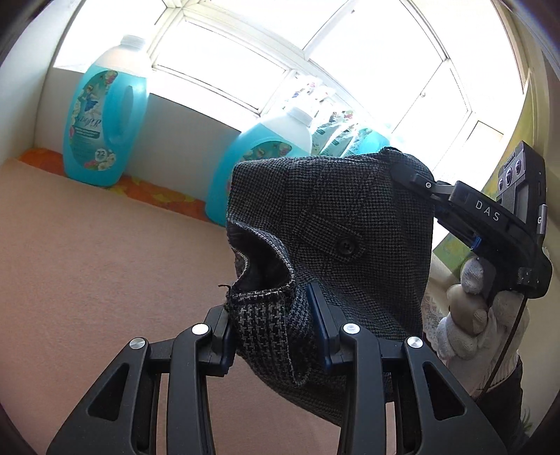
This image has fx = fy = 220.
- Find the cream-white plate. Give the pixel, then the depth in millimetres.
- There isn't a cream-white plate in this view.
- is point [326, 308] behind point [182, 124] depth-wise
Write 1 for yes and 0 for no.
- 0
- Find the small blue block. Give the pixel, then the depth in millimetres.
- I can't see the small blue block here.
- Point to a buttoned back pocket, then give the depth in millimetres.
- [347, 245], 140 millimetres
